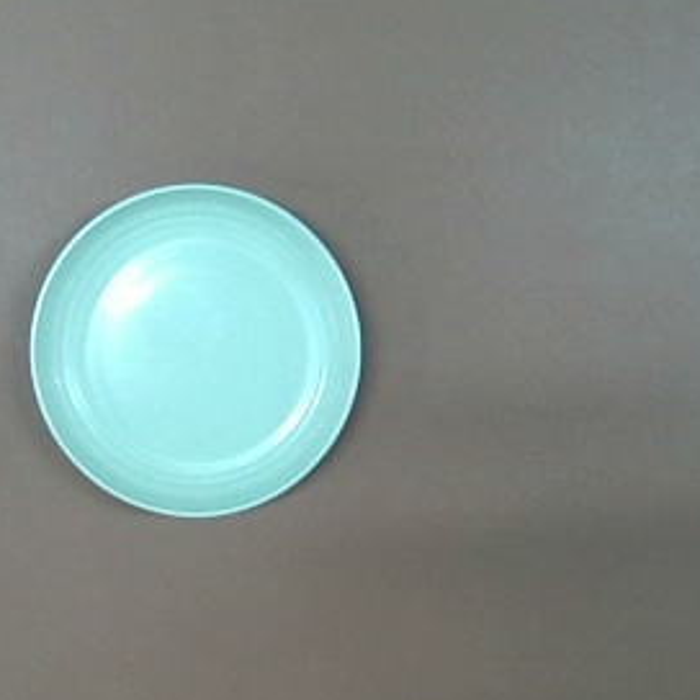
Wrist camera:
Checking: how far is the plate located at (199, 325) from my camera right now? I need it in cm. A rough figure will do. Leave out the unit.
62

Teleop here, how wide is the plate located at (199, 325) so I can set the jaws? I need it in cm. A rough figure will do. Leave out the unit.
20

